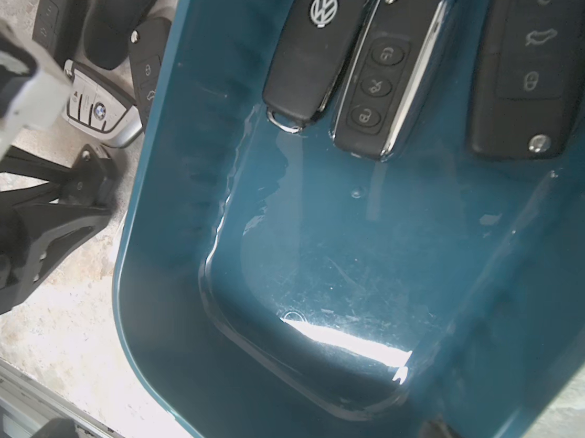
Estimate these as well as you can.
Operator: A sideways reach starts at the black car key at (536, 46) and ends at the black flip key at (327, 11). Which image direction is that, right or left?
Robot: left
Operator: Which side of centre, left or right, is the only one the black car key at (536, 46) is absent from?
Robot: left
